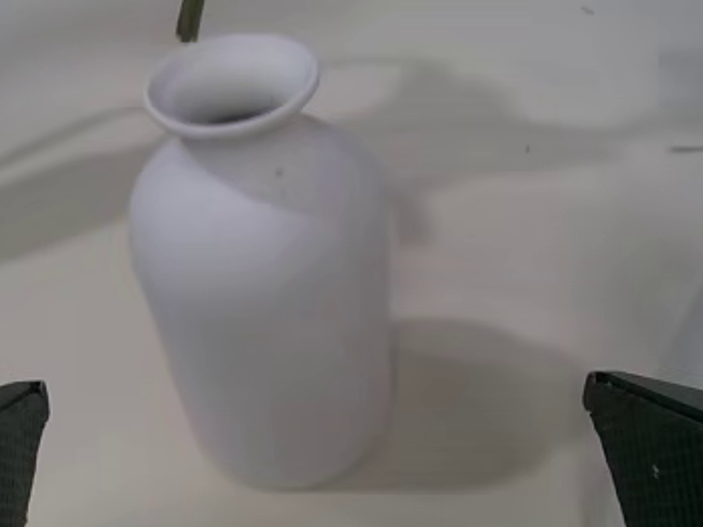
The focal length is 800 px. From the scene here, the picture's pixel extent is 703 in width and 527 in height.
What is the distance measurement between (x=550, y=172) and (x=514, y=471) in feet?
0.544

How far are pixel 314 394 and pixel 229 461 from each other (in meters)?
0.050

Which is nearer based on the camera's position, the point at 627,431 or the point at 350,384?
the point at 627,431

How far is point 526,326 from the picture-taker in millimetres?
320

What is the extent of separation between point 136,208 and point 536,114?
0.264m

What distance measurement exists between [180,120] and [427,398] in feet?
0.468

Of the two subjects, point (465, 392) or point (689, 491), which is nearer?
point (689, 491)

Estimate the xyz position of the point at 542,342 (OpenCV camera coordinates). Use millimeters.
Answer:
(72, 30, 314)

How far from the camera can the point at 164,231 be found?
0.212 meters

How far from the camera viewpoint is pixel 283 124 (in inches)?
7.83

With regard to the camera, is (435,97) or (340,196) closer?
(340,196)

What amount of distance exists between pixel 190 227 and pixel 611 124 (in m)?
0.274

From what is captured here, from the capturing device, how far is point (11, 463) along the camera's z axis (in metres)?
0.084

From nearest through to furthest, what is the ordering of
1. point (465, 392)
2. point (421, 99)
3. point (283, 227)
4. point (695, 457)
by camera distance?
1. point (695, 457)
2. point (283, 227)
3. point (465, 392)
4. point (421, 99)

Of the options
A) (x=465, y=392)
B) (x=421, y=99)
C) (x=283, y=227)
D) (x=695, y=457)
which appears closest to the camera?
(x=695, y=457)

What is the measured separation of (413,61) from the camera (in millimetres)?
469

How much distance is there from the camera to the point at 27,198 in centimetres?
39.5

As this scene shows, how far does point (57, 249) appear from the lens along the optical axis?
0.367 meters

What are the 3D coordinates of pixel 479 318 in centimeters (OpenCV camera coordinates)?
(5.0, 2.2, 32.4)

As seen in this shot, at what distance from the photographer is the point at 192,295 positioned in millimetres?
217

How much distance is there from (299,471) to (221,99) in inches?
4.84

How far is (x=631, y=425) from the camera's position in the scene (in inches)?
3.78

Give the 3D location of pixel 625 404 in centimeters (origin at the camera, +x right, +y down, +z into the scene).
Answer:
(3.2, 1.7, 9.8)
